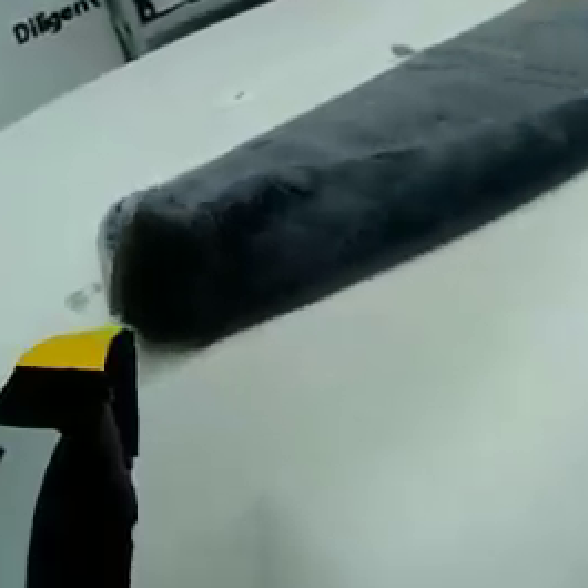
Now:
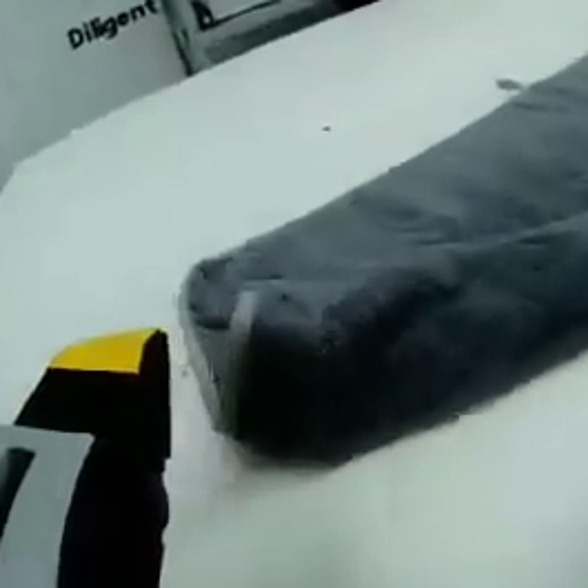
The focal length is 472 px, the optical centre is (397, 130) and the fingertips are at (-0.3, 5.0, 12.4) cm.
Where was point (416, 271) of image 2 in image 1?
[272, 176]
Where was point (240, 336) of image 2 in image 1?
[126, 223]
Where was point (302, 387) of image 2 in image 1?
[178, 265]
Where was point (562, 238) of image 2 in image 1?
[408, 154]
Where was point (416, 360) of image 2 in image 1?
[273, 248]
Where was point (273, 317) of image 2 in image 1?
[156, 209]
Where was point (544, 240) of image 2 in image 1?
[392, 156]
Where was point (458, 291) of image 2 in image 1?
[312, 194]
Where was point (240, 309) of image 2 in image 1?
[128, 205]
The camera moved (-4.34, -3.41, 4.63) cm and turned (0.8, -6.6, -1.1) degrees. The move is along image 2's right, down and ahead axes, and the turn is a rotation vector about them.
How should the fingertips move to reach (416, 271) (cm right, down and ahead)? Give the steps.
Match in image 1: (272, 176)
Lens distortion: small
With the camera's turn undone = (272, 176) rotated by (-0.8, 6.6, 1.1) degrees = (328, 180)
Shift in y = 180 - 271 = -91 px
Pixels from centre = 180 - 130 = 50 px
Depth = (focal length · move down - pixels from centre · move ahead) / shift = (472 · (-3.41) - 50 · 4.63) / (-91) = (-1609.52 - 231.5) / (-91) = -1841.02 / (-91) = 20.2 cm
Right of the camera ≈ 0.8 cm
Down from the camera ≈ 6.3 cm
From the fingertips = (right, down, depth) - fingertips = (0.8, 6.3, 20.2) - (-0.3, 5.0, 12.4) = (1.1, 1.3, 7.8) cm
Between the fingers? no
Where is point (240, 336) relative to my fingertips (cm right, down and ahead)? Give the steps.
Match in image 1: (126, 223)
Lens distortion: too large to triangulate
Depth ≈ 15.6 cm
Right of the camera ≈ -5.8 cm
Down from the camera ≈ 7.6 cm
From the fingertips = (right, down, depth) - fingertips = (-5.8, 7.6, 15.6) - (-0.3, 5.0, 12.4) = (-5.5, 2.6, 3.2) cm
Between the fingers? no
